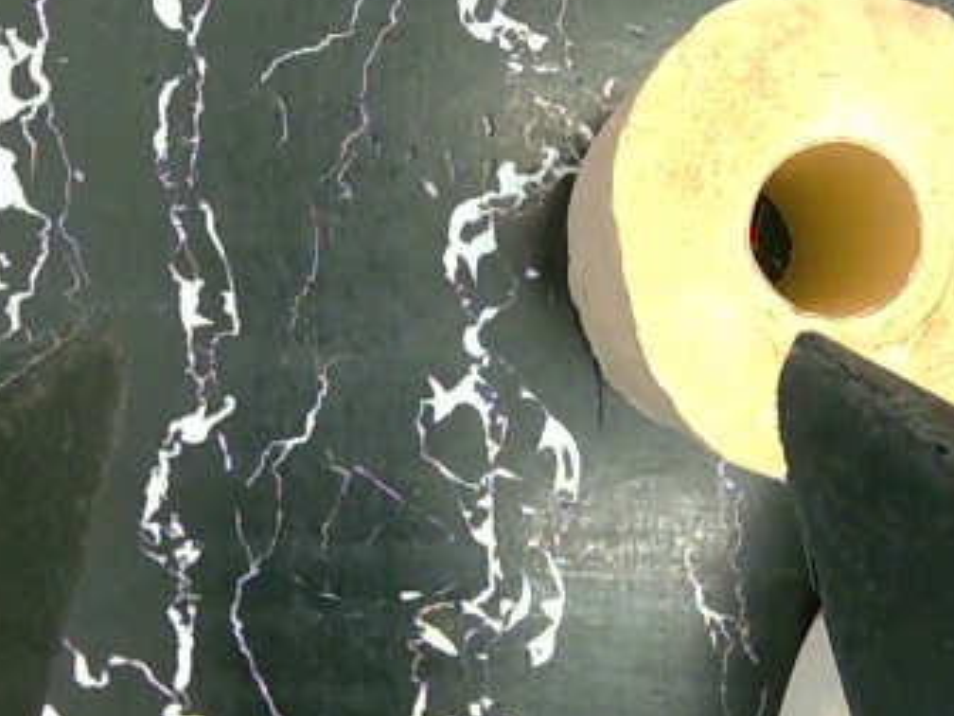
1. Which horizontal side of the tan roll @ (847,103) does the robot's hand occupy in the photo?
left
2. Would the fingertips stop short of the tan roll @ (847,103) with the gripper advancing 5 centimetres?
yes
